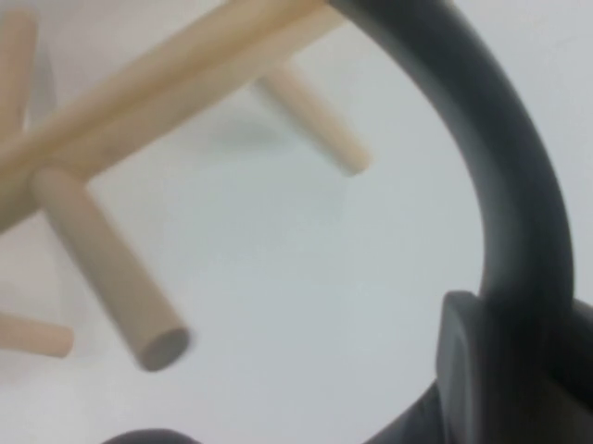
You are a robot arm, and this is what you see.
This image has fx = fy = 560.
camera range to the point at [21, 390]: 33.4 cm
camera range to the point at [207, 401]: 34.8 cm
camera range to the point at [211, 396]: 34.7 cm
